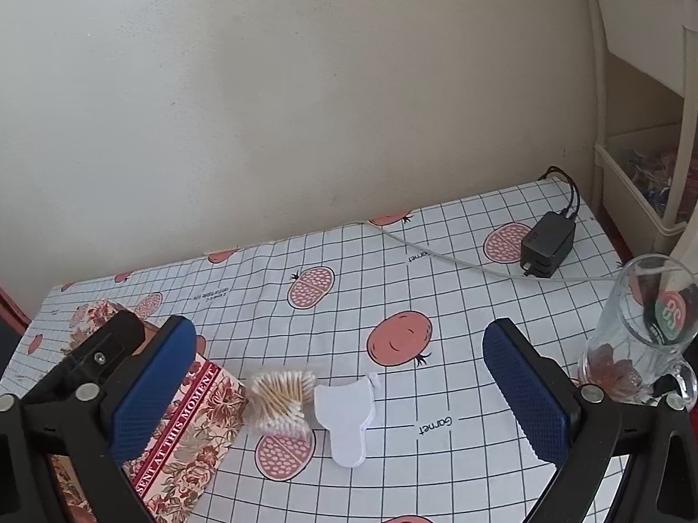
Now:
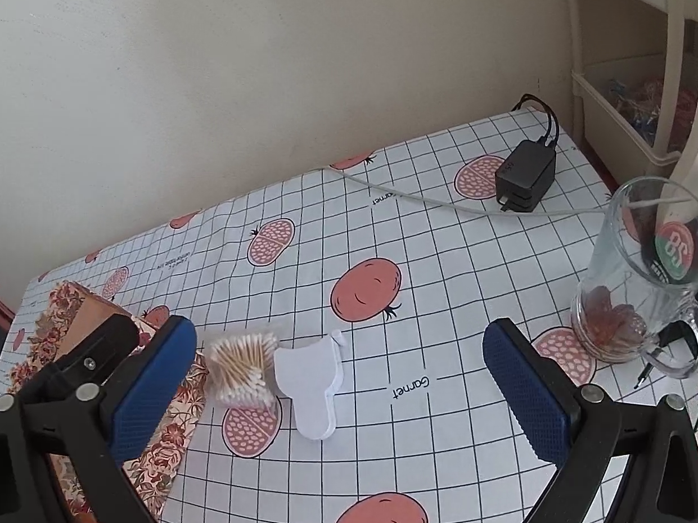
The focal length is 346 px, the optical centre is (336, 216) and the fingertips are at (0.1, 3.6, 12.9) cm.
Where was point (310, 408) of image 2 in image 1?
[347, 439]
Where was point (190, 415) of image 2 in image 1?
[225, 439]
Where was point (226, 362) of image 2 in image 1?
[267, 394]
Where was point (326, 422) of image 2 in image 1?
[359, 452]
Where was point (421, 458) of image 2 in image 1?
[441, 486]
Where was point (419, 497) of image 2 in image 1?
[436, 520]
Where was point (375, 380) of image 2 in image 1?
[404, 418]
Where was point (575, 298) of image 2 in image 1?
[582, 354]
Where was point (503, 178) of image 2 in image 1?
[528, 247]
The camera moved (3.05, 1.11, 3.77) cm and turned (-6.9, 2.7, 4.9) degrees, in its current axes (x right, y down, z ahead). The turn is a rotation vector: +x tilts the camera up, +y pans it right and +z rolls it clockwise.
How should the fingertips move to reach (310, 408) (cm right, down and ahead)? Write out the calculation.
In image 1: (347, 439)
Lens distortion: too large to triangulate
Depth: about 23.7 cm
Right of the camera: about -2.0 cm
Down from the camera: about 14.8 cm
From the fingertips = (right, down, depth) - fingertips = (-2.0, 14.8, 23.7) - (0.1, 3.6, 12.9) = (-2.1, 11.2, 10.8) cm
Between the fingers? no
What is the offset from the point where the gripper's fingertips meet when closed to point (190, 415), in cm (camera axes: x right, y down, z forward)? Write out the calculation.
In image 1: (225, 439)
Lens distortion: too large to triangulate
Depth: about 27.1 cm
Right of the camera: about -14.0 cm
Down from the camera: about 19.1 cm
From the fingertips = (right, down, depth) - fingertips = (-14.0, 19.1, 27.1) - (0.1, 3.6, 12.9) = (-14.1, 15.5, 14.2) cm
Between the fingers? no
